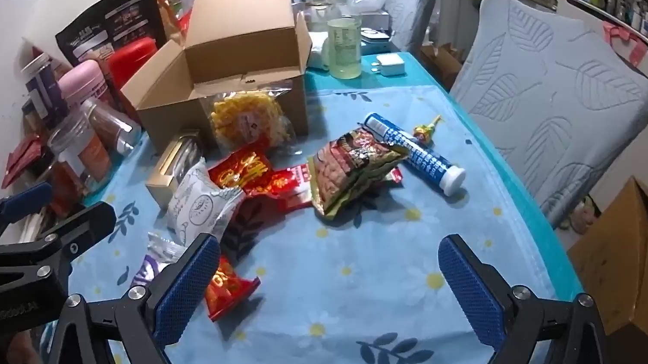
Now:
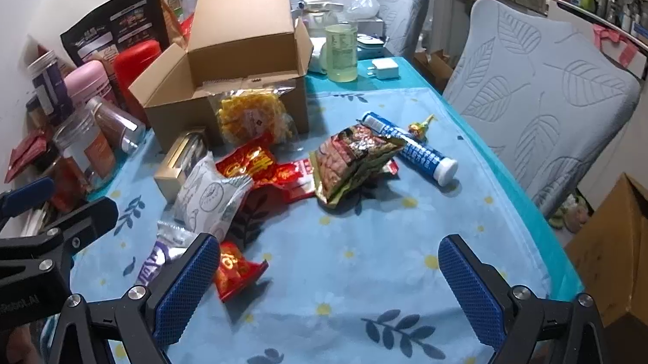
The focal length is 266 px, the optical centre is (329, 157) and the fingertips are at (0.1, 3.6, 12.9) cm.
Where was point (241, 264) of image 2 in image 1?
[232, 281]
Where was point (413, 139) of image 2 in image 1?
[418, 144]
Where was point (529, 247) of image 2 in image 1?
[537, 265]
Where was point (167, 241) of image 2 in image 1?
[157, 255]
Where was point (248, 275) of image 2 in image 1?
[239, 293]
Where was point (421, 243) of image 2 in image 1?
[423, 259]
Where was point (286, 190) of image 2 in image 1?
[282, 199]
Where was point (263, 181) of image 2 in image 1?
[257, 189]
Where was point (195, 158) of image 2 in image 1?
[188, 163]
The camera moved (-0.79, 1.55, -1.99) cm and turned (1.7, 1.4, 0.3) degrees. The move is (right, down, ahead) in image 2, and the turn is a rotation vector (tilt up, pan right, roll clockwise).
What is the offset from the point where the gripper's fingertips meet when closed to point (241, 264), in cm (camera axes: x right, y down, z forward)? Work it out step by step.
Match in image 1: (232, 281)
Lens distortion: too large to triangulate
Estimated depth: about 19.7 cm
Right of the camera: about -7.2 cm
Down from the camera: about 8.8 cm
From the fingertips = (right, down, depth) - fingertips = (-7.2, 8.8, 19.7) - (0.1, 3.6, 12.9) = (-7.3, 5.2, 6.8) cm
Between the fingers? no
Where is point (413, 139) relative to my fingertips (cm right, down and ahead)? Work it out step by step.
Match in image 1: (418, 144)
Lens distortion: small
Without the rotation = (418, 144) rotated by (-1.7, -1.4, -0.3) degrees = (411, 152)
Shift in y = 152 - 139 = 13 px
Pixels from centre = 152 - 157 = -5 px
Depth = (focal length * move down - pixels from centre * move ahead) / shift = (266 * 1.55 - (-5) * (-1.99)) / 13 = (412.3 - 9.95) / 13 = 402.35 / 13 = 31.0 cm
Right of the camera: about 10.1 cm
Down from the camera: about -2.2 cm
From the fingertips = (right, down, depth) - fingertips = (10.1, -2.2, 31.0) - (0.1, 3.6, 12.9) = (10.0, -5.8, 18.1) cm
Between the fingers? no
